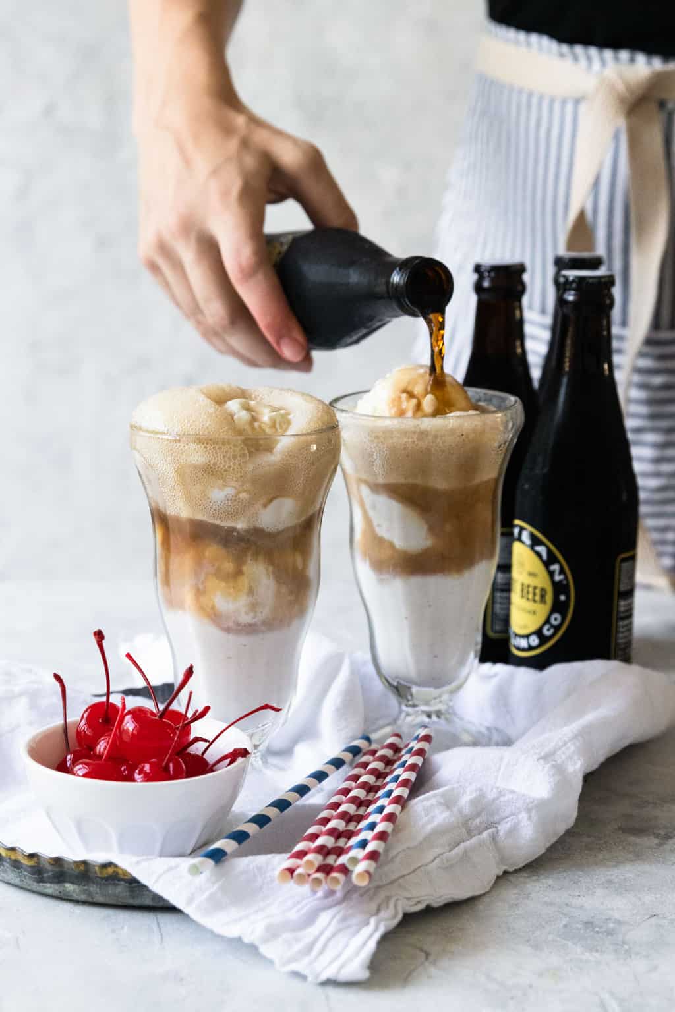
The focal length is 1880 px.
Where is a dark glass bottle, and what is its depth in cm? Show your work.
Pixel: (510, 379)
Endpoints: (501, 263), (501, 658)
Apparent size = 658 - 263 = 395 px
Real size: about 23.4 cm
Depth = focal length * real size / apparent size = 1880 * 23.4 / 395 = 111.4 cm
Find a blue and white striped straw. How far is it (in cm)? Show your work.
Pixel: (276, 808)
Endpoints: (189, 872), (370, 739)
Apparent size = sqrt((370 - 189)^2 + (872 - 739)^2) = 225 px
Real size: about 10.0 cm
Depth = focal length * real size / apparent size = 1880 * 10.0 / 225 = 83.6 cm
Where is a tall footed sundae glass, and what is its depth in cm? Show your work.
Pixel: (426, 534)
Endpoints: (420, 366), (441, 746)
Apparent size = sqrt((441 - 420)^2 + (746 - 366)^2) = 381 px
Real size: about 19.7 cm
Depth = focal length * real size / apparent size = 1880 * 19.7 / 381 = 97.2 cm
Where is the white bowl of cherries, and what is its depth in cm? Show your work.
Pixel: (138, 773)
Endpoints: (28, 775), (245, 773)
Apparent size = sqrt((245 - 28)^2 + (775 - 773)^2) = 217 px
Real size: about 9.4 cm
Depth = focal length * real size / apparent size = 1880 * 9.4 / 217 = 81.4 cm
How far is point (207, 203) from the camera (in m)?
1.117
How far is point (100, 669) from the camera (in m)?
1.080
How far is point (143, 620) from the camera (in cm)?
117.4
